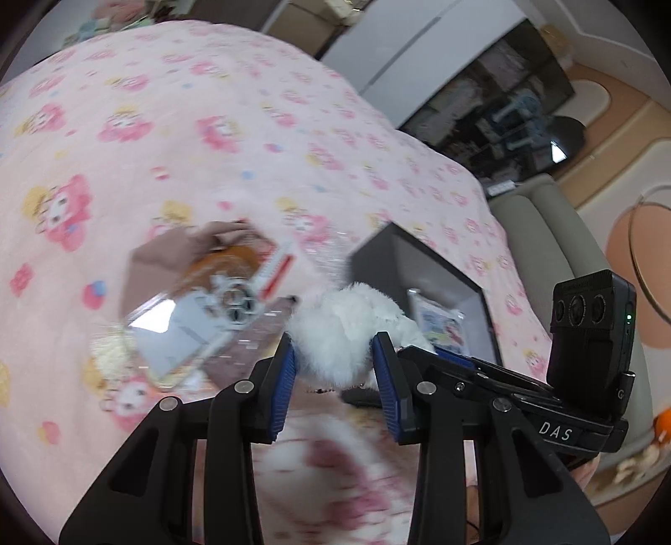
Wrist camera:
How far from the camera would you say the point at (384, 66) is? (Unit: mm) 1323 mm
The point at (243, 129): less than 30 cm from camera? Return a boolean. false
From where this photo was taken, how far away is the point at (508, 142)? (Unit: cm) 156.9 cm
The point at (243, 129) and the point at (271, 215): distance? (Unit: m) 0.190 m
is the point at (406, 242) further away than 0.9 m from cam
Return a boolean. false
